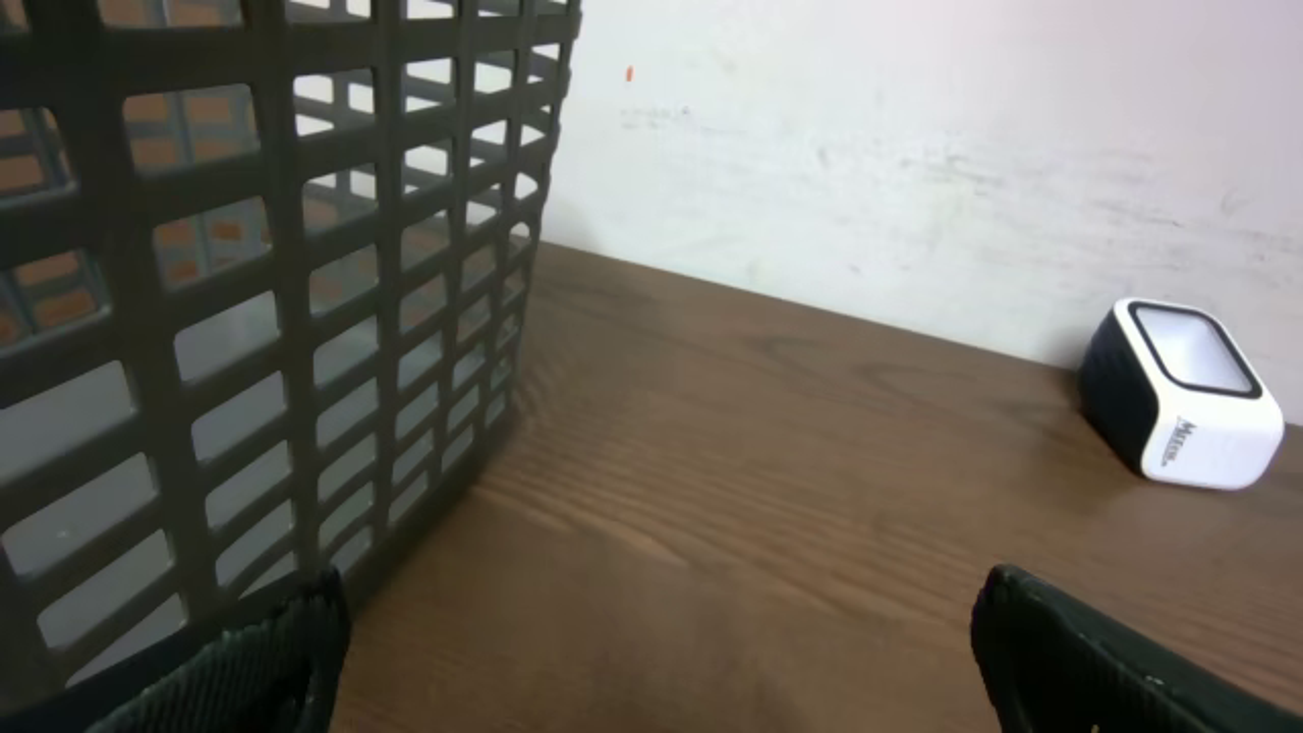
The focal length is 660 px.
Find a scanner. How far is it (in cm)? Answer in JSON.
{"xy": [1179, 398], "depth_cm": 42.7}
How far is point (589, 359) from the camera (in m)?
0.47
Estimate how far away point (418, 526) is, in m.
0.30
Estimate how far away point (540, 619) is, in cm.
28.9
